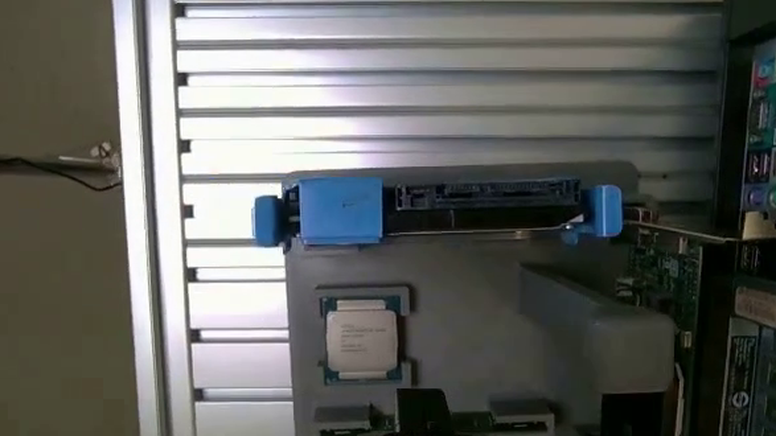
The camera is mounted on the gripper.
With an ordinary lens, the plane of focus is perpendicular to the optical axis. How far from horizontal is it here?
3°.
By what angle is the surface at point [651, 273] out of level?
86°.
